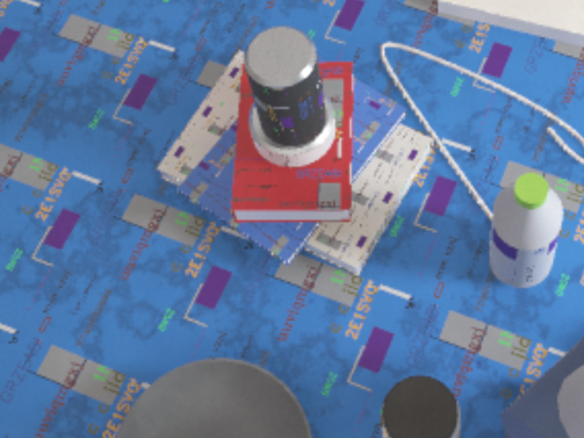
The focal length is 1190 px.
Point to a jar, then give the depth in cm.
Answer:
[420,426], 103.0 cm

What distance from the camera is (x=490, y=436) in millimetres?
1123

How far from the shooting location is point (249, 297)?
1.206 m

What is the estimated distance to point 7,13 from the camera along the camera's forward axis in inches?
54.44

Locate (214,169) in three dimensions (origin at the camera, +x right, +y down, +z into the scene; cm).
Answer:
(-7.9, -5.1, 123.3)

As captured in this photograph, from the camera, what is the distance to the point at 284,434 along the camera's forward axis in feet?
3.707

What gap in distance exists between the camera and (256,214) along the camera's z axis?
1191 millimetres

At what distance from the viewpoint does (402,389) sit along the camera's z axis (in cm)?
104.5

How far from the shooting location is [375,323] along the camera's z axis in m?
1.180

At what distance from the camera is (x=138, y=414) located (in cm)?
113.4
